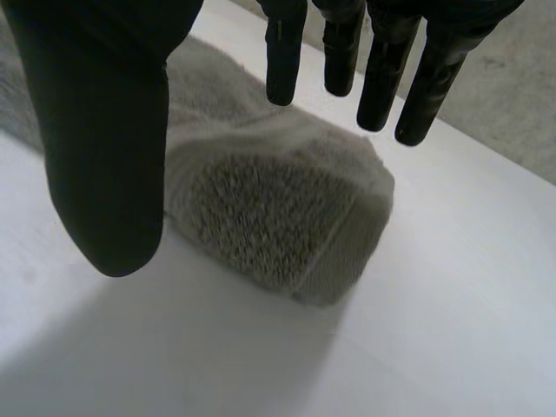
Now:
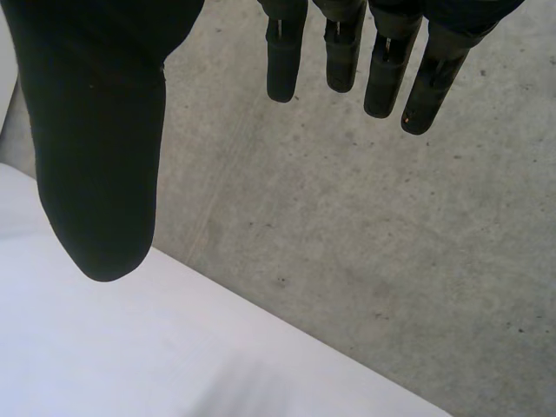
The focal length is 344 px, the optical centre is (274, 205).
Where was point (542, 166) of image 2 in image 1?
out of view
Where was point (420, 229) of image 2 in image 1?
out of view
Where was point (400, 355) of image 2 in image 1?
[509, 116]
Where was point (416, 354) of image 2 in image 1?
[532, 113]
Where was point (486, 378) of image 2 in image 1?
out of view
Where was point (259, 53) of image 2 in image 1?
out of view
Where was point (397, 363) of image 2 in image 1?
[501, 126]
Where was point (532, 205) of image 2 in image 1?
out of view
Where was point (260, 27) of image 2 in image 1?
out of view
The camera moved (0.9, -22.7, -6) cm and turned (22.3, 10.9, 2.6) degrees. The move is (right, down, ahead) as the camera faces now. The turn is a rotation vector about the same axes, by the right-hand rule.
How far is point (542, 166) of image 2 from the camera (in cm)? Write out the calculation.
Same point in image 1: out of view, so can't triangulate
Depth by eye ≈ 59.2 cm
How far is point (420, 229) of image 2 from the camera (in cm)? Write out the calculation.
Same point in image 1: out of view, so can't triangulate
Depth by eye ≈ 64.9 cm
